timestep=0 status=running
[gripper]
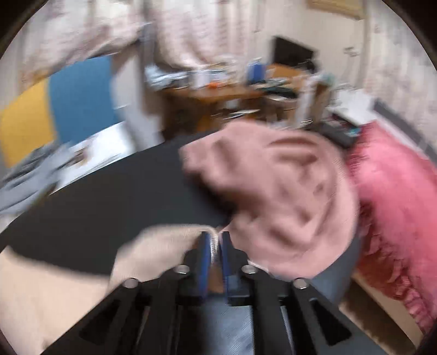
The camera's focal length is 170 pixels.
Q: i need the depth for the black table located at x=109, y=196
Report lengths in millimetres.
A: 349 mm
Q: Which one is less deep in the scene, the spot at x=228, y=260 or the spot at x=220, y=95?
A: the spot at x=228, y=260
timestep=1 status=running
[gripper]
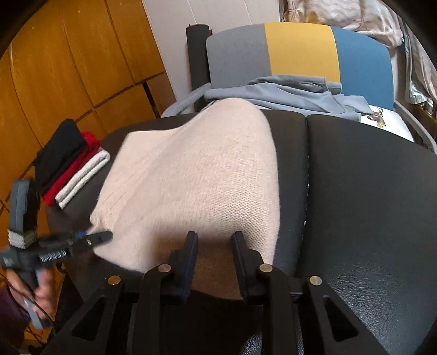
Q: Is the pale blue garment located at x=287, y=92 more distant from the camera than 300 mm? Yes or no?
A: yes
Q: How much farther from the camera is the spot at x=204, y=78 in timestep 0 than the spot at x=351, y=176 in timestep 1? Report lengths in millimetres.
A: 733 mm
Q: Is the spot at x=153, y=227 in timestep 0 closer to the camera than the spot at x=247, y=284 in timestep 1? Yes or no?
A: no
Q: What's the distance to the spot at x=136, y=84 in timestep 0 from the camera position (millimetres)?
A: 880 mm
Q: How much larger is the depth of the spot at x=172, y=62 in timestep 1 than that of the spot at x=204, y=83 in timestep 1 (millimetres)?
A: 149 mm
